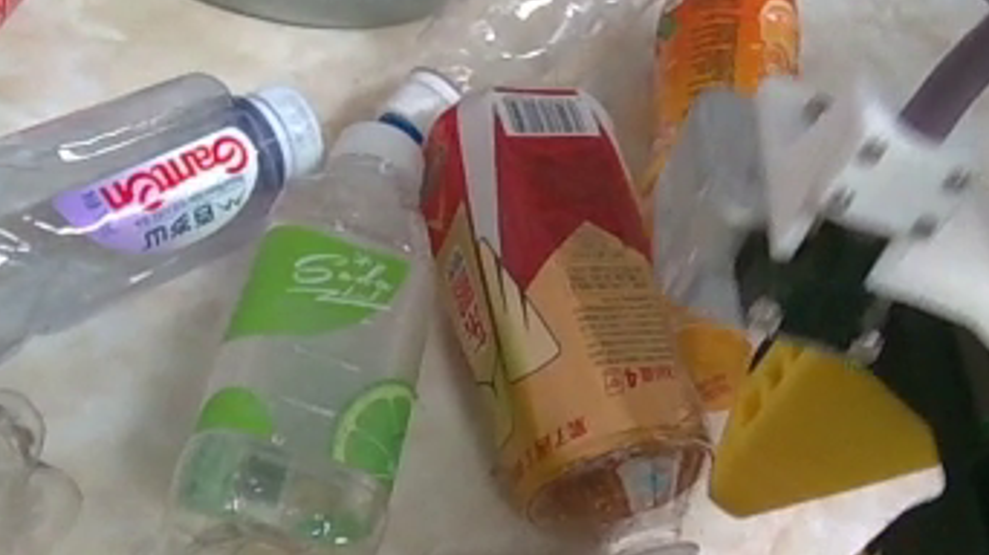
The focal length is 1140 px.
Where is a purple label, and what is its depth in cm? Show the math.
Position in the image: (183, 192)
Edge pixels: (91, 234), (259, 164)
Size in pixels = sqrt((259 - 91)^2 + (234 - 164)^2) = 182 px
Physical size: about 5.5 cm
Distance = focal length * physical size / size in pixels = 1140 * 5.5 / 182 = 34.5 cm
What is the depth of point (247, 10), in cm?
43.7
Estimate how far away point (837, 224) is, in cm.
17.5
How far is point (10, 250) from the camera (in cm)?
30.5
